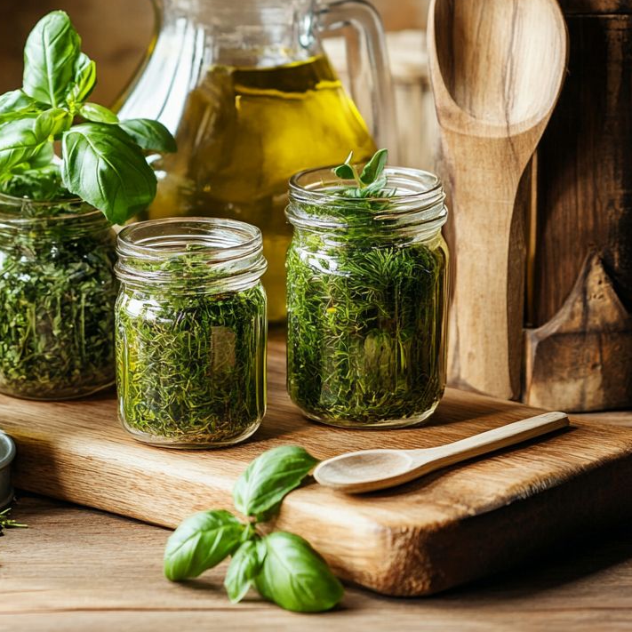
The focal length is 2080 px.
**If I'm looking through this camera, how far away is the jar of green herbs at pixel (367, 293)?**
roughly 96 cm

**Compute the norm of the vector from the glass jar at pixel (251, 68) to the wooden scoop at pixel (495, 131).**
roughly 15 cm

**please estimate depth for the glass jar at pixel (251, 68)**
roughly 111 cm

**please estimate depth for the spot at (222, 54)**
roughly 112 cm

